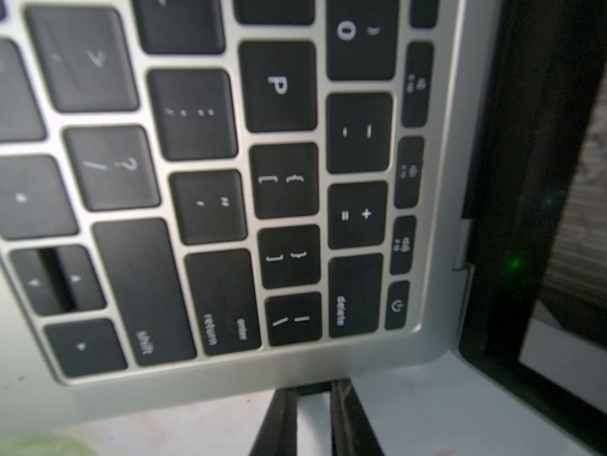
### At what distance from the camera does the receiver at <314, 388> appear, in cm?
8

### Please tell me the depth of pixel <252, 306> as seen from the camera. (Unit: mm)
71

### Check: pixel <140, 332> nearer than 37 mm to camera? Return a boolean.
False

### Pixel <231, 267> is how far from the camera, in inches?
3

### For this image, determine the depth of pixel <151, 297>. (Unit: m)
0.07

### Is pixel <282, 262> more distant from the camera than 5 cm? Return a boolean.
True

